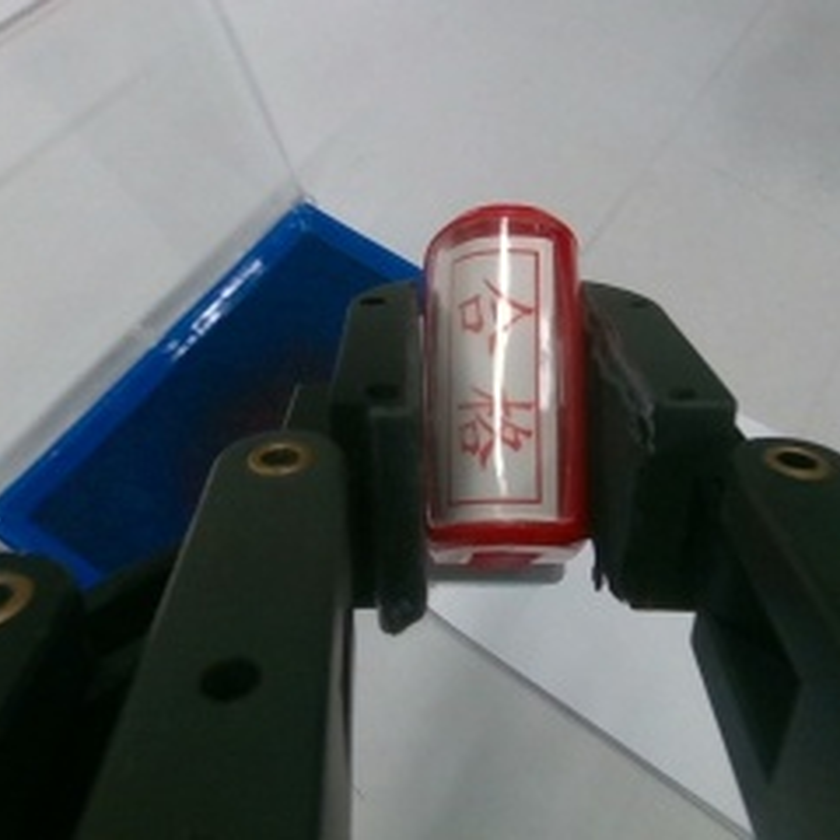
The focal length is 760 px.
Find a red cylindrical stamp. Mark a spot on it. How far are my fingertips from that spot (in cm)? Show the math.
Where the fingertips would meet: pixel (478, 387), depth ≈ 10.8 cm
Red cylindrical stamp: pixel (502, 313), depth ≈ 9.9 cm
Ahead = object depth - fingertip depth = 9.9 - 10.8 = -0.9 cm
Right of the fingertips ≈ 0.3 cm
Down from the fingertips ≈ -0.9 cm
Straight-line distance = √(ahead² + right² + down²) = √((-0.9)² + 0.3² + (-0.9)²) = 1.3 cm
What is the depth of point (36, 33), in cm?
17.6
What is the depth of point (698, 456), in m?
0.08
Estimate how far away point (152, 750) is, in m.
0.05
